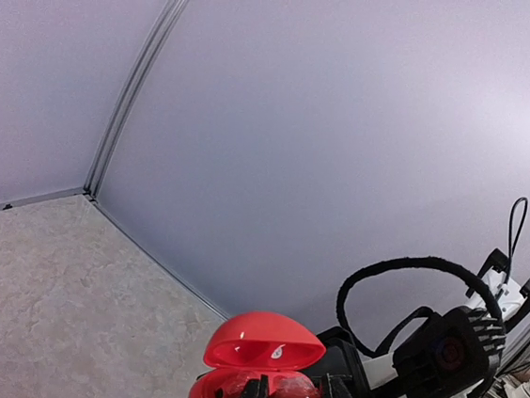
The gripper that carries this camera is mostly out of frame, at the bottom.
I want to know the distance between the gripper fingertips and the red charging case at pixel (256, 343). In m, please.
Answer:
0.021 meters
